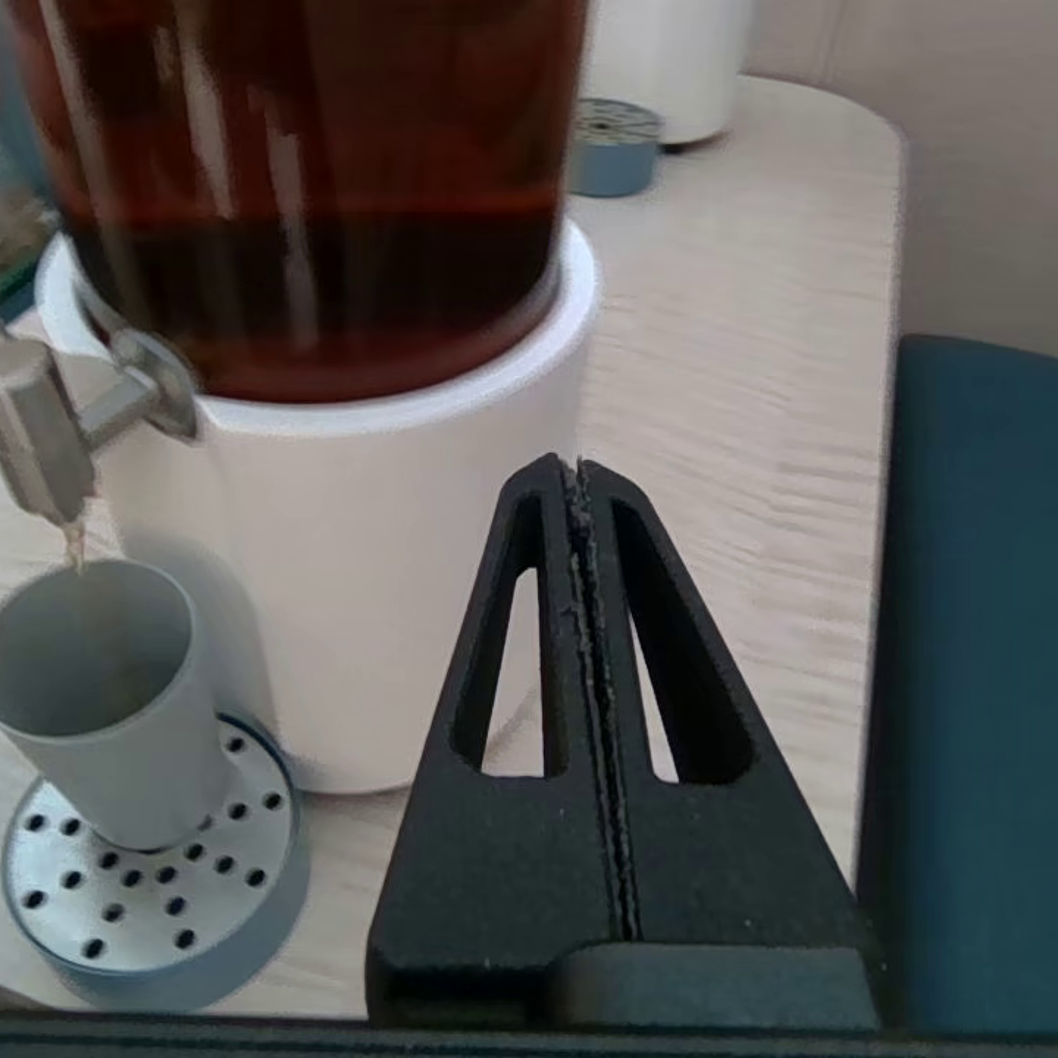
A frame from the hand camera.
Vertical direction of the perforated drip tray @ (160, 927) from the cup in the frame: down
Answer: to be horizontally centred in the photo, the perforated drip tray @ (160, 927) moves right.
